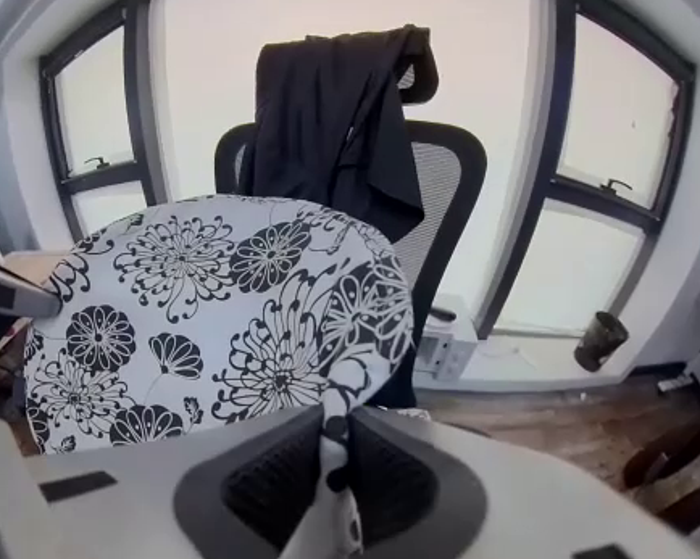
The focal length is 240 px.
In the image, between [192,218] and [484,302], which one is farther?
[484,302]

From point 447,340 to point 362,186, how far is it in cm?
70.0

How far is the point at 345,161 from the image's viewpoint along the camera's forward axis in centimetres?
33.9

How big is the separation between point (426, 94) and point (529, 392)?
1319 millimetres

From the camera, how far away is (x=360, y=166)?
337 millimetres

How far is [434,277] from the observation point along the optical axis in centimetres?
36.9

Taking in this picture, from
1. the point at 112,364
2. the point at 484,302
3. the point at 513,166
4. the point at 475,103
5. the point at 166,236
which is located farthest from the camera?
the point at 484,302

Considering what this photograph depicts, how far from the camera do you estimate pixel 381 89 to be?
12.47 inches

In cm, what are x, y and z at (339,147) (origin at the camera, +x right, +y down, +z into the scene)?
(-1.4, -19.7, 33.9)

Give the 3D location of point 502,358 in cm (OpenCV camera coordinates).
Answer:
(74.8, 37.8, 106.2)

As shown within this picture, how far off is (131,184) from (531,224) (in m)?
1.806

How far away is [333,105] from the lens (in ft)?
1.102

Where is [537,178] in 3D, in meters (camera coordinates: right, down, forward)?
(0.689, -0.373, 0.746)

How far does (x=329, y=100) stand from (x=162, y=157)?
3.375 feet

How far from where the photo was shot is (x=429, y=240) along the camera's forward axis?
36.1 cm

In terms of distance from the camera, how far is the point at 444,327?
33.65 inches

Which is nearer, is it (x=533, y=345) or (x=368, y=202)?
(x=368, y=202)

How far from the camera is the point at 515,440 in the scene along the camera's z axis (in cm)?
80.8

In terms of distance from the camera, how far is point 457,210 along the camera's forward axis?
0.346m

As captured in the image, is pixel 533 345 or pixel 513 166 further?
pixel 533 345

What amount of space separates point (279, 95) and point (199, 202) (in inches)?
10.99

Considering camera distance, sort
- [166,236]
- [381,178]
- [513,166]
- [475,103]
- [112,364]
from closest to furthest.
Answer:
[112,364] → [166,236] → [381,178] → [475,103] → [513,166]

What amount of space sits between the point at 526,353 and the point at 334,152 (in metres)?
1.325
